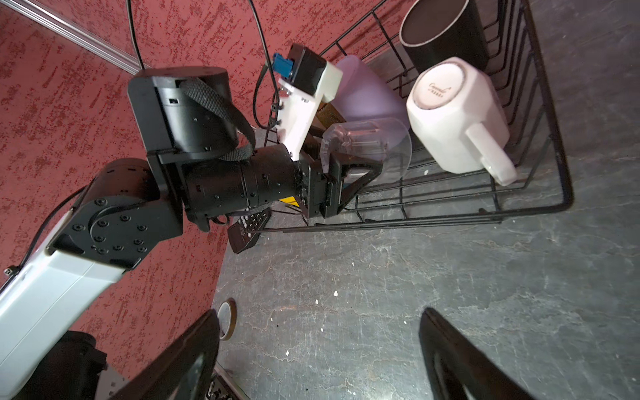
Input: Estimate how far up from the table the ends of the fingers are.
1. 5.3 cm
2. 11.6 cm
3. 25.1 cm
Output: 3.
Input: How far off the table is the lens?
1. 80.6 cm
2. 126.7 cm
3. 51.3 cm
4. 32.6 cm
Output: 4.
